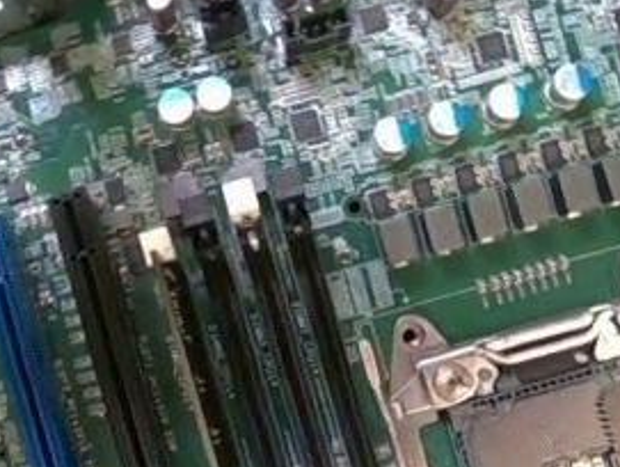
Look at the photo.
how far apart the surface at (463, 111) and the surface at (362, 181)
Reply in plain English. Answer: ~0.027 m
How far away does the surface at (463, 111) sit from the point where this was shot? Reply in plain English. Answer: Approximately 0.210 m.
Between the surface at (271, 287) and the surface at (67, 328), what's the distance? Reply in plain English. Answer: Just about 0.050 m.
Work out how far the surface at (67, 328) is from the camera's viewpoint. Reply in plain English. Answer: The camera is 0.210 m from the surface at (67, 328).
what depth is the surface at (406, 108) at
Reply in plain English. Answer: It's about 0.219 m away.
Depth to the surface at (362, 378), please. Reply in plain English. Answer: Estimated at 0.210 m.
